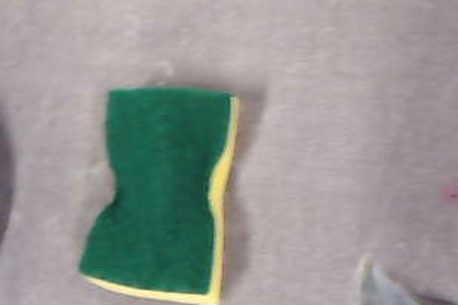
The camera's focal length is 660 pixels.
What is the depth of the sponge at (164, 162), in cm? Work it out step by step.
True size ≈ 10.7 cm
Edges: (147, 298), (174, 86)
Apparent size = √((174 − 147)² + (298 − 86)²) = 214 px
Depth = focal length × true size / apparent size = 660 × 10.7 / 214 = 33.0 cm
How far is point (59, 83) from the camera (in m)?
0.392
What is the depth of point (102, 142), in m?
0.370
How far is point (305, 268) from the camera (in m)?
0.314
